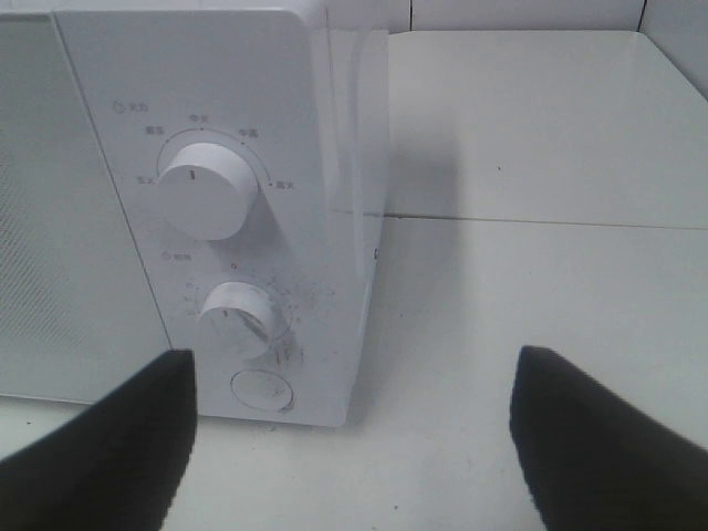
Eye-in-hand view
Is a left pan the correct fix for the round button at 207,185 being off-centre?
Yes.

If a pan meant to centre the microwave at 195,146 went the right way but far too far, which edge of the view would the microwave at 195,146 drift toward, right or left?
Right.

